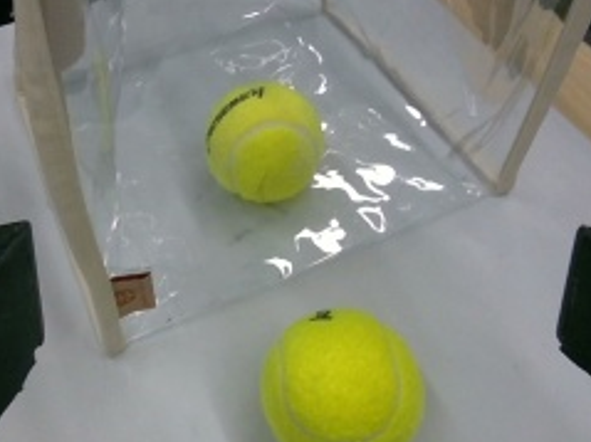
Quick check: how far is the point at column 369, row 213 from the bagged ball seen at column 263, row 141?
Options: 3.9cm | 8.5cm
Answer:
8.5cm
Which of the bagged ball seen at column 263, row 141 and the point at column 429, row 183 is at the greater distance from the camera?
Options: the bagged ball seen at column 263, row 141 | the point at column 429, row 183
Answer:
the point at column 429, row 183
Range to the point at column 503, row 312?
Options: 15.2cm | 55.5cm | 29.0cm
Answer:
29.0cm
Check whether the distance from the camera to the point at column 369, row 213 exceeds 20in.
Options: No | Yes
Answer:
No
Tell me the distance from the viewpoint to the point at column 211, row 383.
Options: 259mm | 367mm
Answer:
259mm
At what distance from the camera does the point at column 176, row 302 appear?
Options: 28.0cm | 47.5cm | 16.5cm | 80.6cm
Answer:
28.0cm
